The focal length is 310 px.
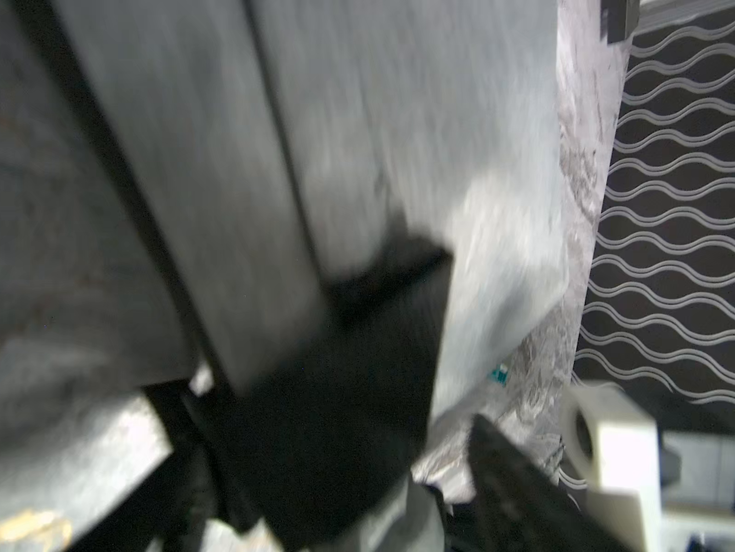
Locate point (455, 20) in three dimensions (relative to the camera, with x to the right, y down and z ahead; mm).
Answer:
(32, -88, 113)

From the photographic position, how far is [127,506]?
0.062 m

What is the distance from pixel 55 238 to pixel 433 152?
0.402ft

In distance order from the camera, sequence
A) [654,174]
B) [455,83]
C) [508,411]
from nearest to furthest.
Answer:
[455,83] < [508,411] < [654,174]

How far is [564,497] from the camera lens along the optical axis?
69 mm

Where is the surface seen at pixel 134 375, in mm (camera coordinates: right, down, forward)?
(-78, 31, 99)

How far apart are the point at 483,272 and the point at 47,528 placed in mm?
189

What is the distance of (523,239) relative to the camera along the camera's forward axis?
188 mm

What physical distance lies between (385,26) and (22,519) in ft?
0.575

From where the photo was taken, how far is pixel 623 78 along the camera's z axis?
0.518 meters

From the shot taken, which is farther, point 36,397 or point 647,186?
point 647,186

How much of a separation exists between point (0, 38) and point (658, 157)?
79.6 cm

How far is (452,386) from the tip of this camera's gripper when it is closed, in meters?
0.099

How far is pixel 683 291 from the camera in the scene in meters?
0.532

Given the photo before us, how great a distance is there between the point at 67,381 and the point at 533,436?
506 mm

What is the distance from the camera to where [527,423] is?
0.416 meters

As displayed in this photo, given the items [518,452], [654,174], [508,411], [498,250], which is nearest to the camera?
[518,452]

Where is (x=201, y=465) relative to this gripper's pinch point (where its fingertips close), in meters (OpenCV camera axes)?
(-0.041, 0.003, -0.010)

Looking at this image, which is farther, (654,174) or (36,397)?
(654,174)

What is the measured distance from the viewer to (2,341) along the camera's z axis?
0.077 m

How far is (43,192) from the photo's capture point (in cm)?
7.7

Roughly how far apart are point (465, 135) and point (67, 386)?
160 millimetres

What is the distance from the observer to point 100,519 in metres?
0.059

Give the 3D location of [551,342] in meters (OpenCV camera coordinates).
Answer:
(0.250, 0.084, 0.441)

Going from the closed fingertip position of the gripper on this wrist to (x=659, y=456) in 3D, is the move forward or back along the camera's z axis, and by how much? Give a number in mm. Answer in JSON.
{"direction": "forward", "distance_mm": 42}

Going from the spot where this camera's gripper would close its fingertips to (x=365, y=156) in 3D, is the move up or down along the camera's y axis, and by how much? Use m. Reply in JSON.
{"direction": "up", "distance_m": 0.084}

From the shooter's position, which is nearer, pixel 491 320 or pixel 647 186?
pixel 491 320
